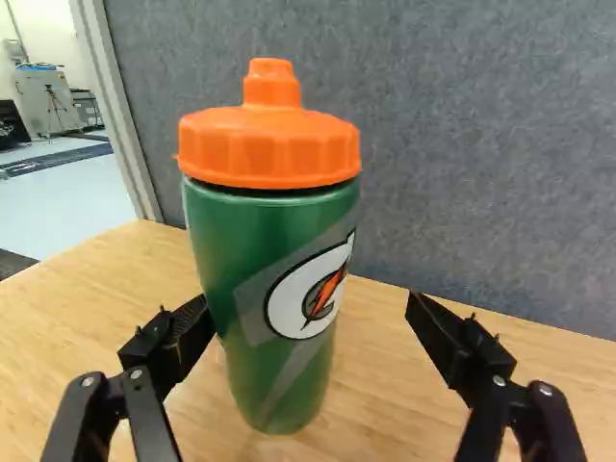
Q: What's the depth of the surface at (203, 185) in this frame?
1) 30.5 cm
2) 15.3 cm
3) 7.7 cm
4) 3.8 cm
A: 3
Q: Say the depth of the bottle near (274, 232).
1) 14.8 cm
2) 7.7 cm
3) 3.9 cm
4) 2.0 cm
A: 2
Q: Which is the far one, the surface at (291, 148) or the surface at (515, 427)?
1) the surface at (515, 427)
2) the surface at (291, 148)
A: 1
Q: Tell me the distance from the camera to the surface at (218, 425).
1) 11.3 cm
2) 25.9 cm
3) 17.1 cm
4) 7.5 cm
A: 3
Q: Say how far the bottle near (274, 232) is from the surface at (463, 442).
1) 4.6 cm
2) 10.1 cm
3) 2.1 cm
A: 2
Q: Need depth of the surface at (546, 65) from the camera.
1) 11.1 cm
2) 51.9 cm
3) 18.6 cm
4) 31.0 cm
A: 3
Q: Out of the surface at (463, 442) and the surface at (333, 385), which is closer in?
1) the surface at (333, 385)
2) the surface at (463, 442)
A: 2
